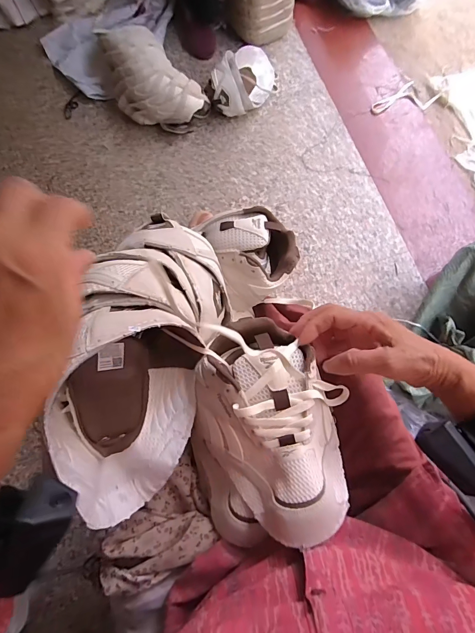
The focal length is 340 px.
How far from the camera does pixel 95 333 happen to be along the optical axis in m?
0.273

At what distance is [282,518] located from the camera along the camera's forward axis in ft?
1.012

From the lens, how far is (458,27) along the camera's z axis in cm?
112.3

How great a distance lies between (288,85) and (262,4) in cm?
21.6

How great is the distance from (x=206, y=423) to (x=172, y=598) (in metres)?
0.173

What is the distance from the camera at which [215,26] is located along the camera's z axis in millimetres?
1083

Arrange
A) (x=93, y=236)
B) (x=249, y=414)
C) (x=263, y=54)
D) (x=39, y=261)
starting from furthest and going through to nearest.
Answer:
(x=263, y=54) > (x=93, y=236) > (x=249, y=414) > (x=39, y=261)

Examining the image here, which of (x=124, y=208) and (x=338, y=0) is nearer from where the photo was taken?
(x=124, y=208)

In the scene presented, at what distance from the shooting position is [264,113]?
1014mm

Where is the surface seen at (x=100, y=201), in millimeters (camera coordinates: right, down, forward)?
(-380, -320, 959)

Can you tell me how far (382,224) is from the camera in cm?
90.1

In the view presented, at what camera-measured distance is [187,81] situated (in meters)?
0.906

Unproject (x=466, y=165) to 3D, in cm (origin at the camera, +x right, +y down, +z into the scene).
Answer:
(63.6, -41.9, 95.6)

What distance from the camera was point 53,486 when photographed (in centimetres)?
20.9

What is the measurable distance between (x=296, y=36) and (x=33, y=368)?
1308mm

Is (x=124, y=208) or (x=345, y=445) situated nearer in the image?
(x=345, y=445)

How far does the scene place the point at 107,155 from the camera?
1.006m

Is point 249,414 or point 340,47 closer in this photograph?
point 249,414

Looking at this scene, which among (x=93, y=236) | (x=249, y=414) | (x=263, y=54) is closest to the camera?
(x=249, y=414)

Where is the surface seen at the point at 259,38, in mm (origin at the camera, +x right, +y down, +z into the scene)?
(69, -856, 1060)

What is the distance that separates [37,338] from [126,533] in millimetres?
301

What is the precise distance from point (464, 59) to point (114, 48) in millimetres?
1065

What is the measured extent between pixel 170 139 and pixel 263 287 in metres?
0.770
